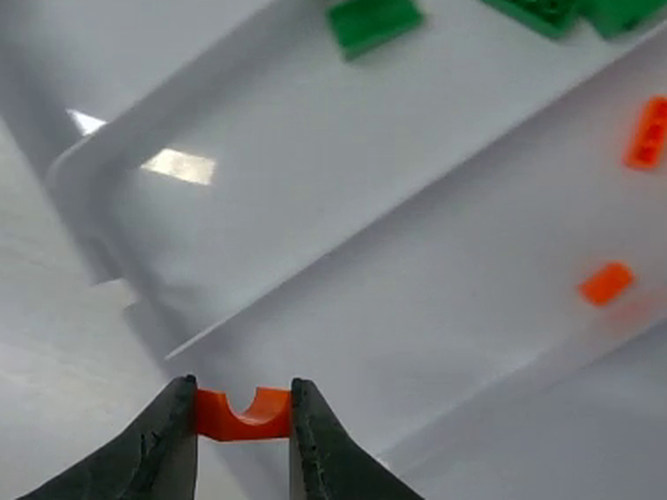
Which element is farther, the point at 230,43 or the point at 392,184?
the point at 392,184

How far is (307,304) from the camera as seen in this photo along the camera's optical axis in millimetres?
273

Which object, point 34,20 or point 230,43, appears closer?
point 230,43

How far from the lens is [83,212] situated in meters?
0.263

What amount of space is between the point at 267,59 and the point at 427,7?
62mm

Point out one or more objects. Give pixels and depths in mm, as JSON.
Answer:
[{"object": "white tray", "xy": [221, 121], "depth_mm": 272}]

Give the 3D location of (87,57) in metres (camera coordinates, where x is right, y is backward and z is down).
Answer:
(-0.099, -0.276, -0.077)

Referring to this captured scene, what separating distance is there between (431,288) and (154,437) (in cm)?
18.0

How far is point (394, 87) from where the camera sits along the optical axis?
0.269 meters

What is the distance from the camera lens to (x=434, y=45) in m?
0.268

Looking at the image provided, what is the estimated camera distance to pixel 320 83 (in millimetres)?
270

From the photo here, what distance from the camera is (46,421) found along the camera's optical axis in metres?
0.283

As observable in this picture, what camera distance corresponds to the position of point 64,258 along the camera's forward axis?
0.280 metres

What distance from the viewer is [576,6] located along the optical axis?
0.255 m

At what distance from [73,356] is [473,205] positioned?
0.569 ft

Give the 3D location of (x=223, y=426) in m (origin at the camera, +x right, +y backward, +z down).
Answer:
(-0.022, -0.136, 0.036)

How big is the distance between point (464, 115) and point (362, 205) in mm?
50
